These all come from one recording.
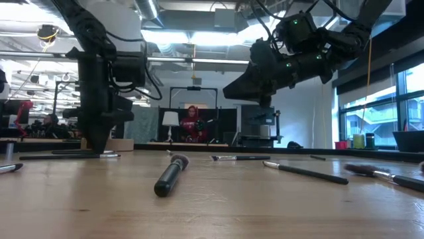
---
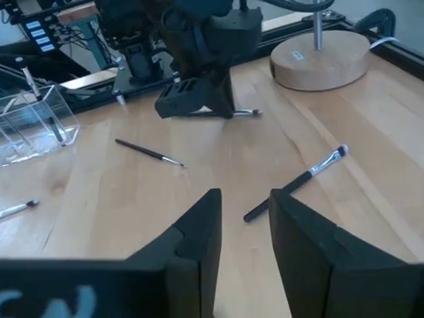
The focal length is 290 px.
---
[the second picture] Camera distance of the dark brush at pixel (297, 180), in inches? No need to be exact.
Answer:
Around 11 inches.
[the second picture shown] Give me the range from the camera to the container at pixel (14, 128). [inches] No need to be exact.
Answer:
Around 17 inches.
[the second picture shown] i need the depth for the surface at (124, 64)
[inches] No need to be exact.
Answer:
Around 22 inches.
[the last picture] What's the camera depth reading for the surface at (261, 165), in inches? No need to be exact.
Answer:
Around 12 inches.
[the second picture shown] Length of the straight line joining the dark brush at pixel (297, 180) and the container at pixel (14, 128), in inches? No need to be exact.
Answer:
Around 17 inches.
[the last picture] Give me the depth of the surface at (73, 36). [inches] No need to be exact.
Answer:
Around 69 inches.
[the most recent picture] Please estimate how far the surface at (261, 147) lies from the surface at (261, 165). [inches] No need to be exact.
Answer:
Around 1 inch.
